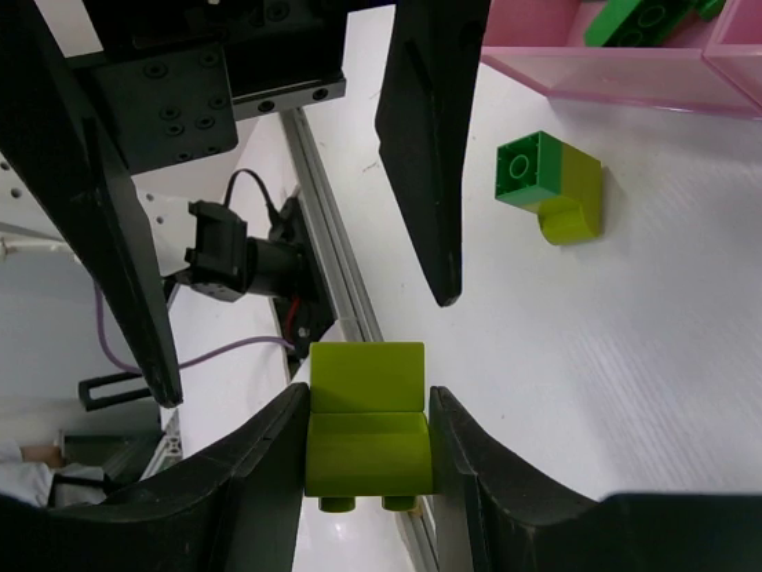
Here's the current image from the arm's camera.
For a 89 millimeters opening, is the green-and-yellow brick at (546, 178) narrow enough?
yes
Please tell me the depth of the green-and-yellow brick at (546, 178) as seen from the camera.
289 millimeters
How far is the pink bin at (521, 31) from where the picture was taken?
335 millimeters
